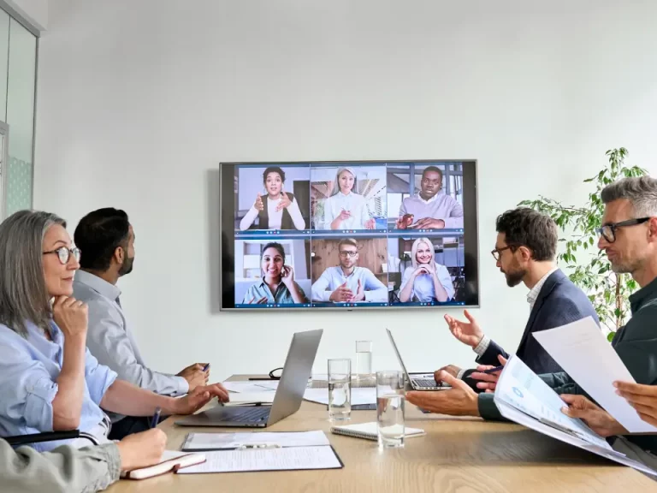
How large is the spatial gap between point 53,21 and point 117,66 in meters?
0.53

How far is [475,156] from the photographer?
14.5ft

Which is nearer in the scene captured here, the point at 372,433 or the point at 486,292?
the point at 372,433

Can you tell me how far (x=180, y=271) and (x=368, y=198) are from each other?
1275 mm

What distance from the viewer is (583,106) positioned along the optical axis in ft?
14.5

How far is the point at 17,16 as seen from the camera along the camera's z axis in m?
4.40

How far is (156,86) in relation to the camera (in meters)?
4.58

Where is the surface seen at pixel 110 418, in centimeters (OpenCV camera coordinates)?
(-74, 59, 242)

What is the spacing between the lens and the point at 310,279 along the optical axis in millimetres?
4375

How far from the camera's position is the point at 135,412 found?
2298mm

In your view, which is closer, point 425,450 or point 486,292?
point 425,450

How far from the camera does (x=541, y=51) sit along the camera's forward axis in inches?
176

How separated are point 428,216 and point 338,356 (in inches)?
41.0

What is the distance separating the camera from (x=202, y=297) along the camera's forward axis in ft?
14.6

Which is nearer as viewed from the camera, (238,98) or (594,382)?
(594,382)

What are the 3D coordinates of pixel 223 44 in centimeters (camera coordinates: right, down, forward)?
(-68, -132, 458)

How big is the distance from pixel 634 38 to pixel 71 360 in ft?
13.5

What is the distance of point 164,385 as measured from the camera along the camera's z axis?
8.28 feet

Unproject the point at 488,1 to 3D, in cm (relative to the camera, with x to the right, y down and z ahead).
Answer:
(105, -160, 453)

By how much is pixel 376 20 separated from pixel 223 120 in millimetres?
1188

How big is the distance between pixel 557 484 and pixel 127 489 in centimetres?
75
